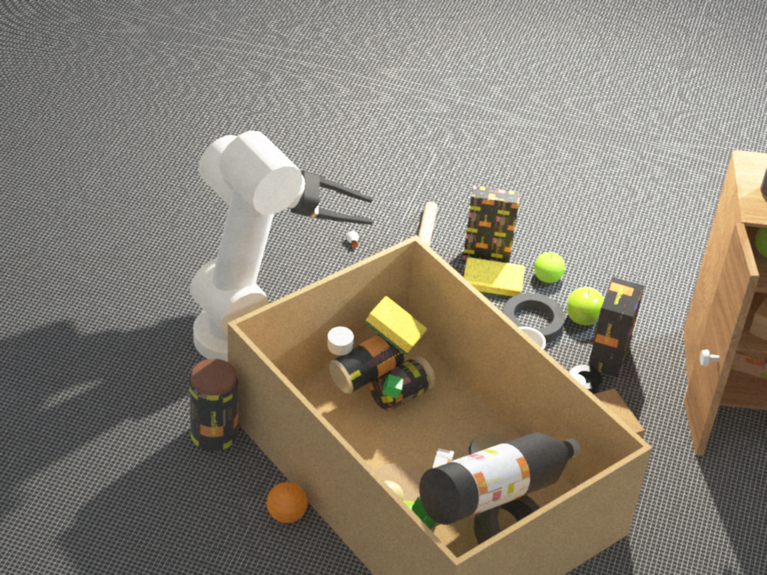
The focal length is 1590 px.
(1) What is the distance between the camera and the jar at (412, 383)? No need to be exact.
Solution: 2.8 m
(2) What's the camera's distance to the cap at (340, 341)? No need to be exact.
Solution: 2.7 m
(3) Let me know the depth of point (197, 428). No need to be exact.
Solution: 2.7 m
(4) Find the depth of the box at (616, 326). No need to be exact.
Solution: 2.8 m
